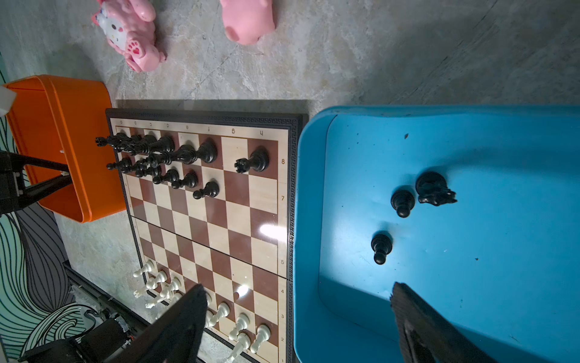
Q1. Relative to my gripper, is the blue tray at (502, 151) on the left or the right?
(A) right
(B) left
A1. (A)

Q2. If the gripper moves 0.1 meters in the direction it points, is it still short of the blue tray at (502, 151), or not?
(A) Yes
(B) No
A2. (B)

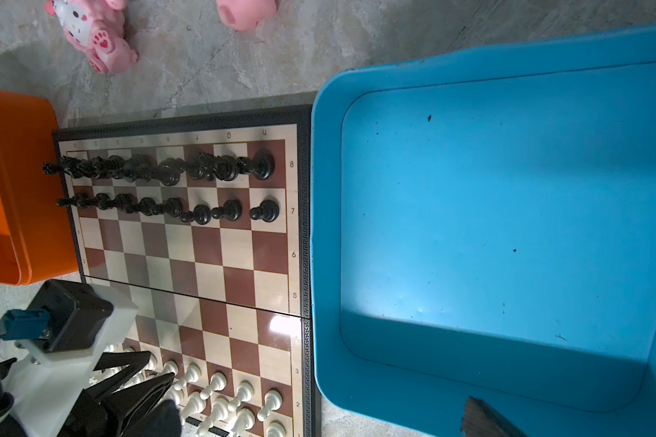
Q3. Relative to my gripper, is the bare blue tray at (519, 221) on the left or the right?
(A) left
(B) right
A3. (B)

Q4. If the gripper moves 0.07 meters in the direction it points, is it still short of the bare blue tray at (519, 221), or not?
(A) Yes
(B) No
A4. (A)

